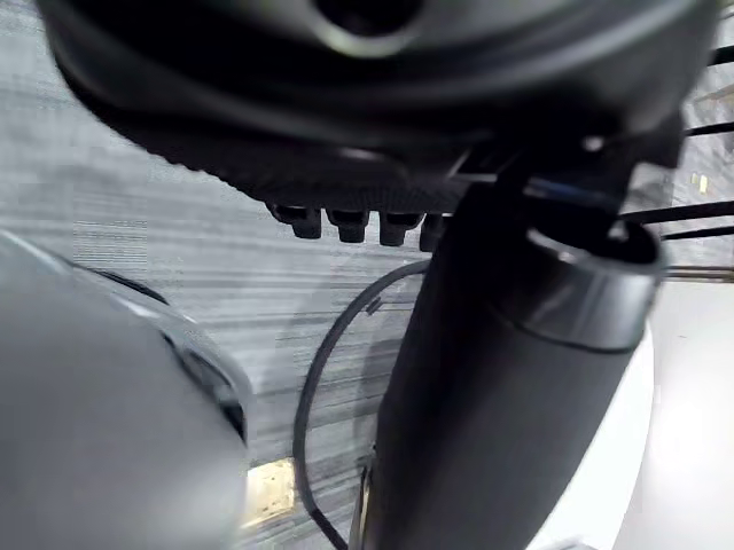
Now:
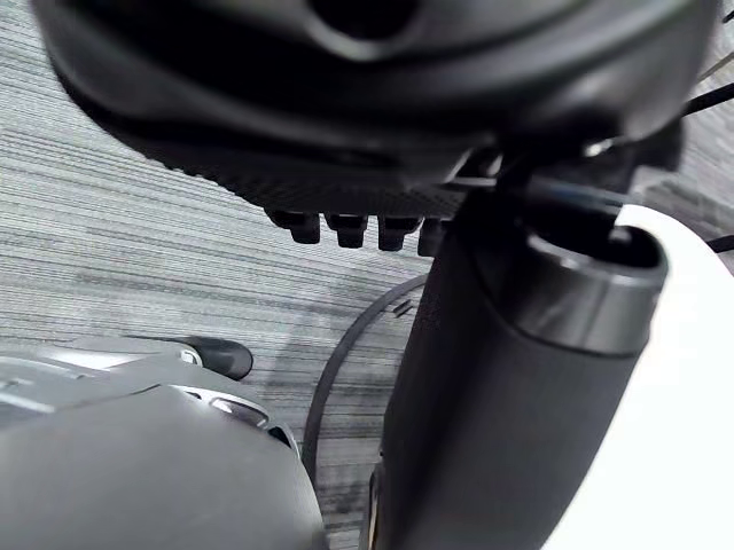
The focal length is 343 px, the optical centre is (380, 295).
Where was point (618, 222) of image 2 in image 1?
on the gripper
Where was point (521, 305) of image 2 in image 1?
on the gripper
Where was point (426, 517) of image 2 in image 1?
on the gripper
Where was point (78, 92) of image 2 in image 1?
on the gripper
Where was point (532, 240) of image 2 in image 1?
on the gripper
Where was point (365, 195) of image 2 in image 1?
on the gripper
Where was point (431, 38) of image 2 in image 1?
on the gripper
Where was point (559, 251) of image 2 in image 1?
on the gripper
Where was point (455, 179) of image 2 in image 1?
on the gripper
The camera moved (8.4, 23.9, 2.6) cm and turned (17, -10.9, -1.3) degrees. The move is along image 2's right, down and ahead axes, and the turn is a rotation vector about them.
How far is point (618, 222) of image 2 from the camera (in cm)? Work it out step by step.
Match in image 1: it moves with the camera, so can't triangulate
Depth by eye ≈ 5.4 cm
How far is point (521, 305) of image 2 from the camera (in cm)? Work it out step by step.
Match in image 1: it moves with the camera, so can't triangulate
Depth by eye ≈ 4.5 cm
